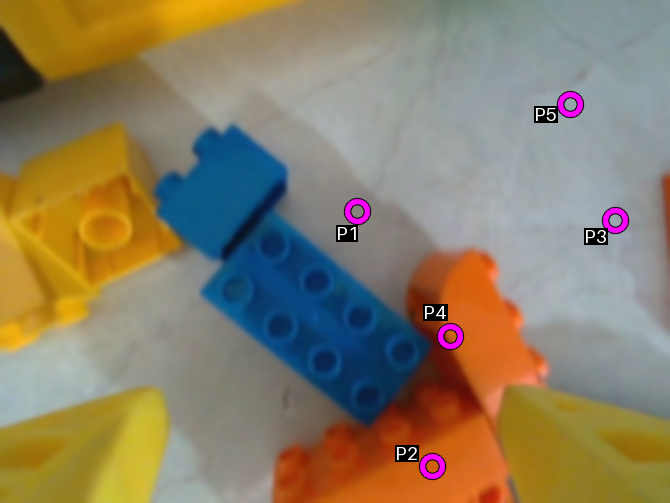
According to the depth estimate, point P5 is 15.1 cm from the camera.
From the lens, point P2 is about 10.9 cm away.
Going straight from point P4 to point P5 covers 10.4 cm.
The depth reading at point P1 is 14.1 cm.
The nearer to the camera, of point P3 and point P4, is point P4.
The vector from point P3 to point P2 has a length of 11.3 cm.
